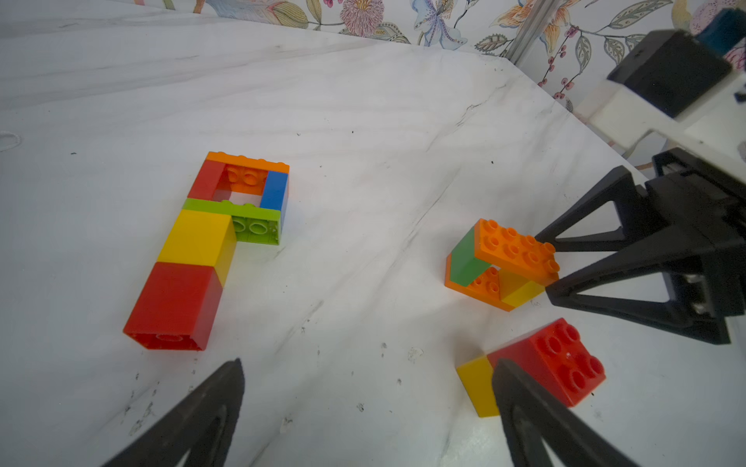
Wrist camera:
The side of the image the orange brick near column 509, row 250 must move toward to reach the yellow brick near column 200, row 242 is the left.
In image coordinates, the green brick near column 467, row 268 lies on the following side of the gripper: right.
